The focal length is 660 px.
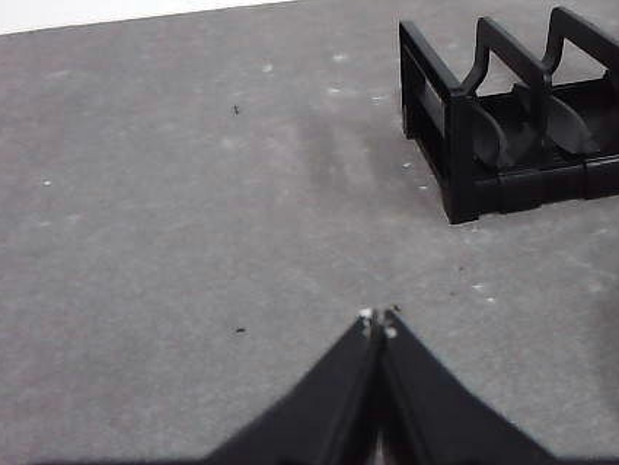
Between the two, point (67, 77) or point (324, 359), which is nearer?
point (324, 359)

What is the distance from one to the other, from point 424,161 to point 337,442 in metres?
0.347

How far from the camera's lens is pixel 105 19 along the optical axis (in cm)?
73.8

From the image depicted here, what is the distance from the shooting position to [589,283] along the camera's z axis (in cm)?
30.6

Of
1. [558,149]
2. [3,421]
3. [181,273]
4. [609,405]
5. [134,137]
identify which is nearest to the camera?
[609,405]

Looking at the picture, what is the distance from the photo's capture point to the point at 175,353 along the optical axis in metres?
0.303

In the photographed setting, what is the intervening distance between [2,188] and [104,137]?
0.078m

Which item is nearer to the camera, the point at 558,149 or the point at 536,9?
the point at 558,149

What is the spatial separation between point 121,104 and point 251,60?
0.401 feet

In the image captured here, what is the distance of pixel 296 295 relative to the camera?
32.5cm

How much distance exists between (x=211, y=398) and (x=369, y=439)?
0.177 metres

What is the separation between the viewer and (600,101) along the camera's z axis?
42.7cm

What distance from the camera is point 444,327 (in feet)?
0.966

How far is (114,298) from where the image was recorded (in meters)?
0.340

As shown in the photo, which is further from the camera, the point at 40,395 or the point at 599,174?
the point at 599,174

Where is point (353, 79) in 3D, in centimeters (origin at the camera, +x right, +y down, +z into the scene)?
(3.6, -12.6, 53.8)

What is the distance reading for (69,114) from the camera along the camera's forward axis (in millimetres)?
534

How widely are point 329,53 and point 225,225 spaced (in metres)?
0.271

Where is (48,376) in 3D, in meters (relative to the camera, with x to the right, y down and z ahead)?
(-0.110, 0.061, 0.301)

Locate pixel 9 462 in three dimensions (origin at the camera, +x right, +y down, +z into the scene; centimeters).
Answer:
(-11.1, 8.6, 26.7)

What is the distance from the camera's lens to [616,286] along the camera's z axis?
30.1 centimetres

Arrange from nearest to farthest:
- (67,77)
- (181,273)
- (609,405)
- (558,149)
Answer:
(609,405) < (181,273) < (558,149) < (67,77)

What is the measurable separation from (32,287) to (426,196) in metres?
0.215
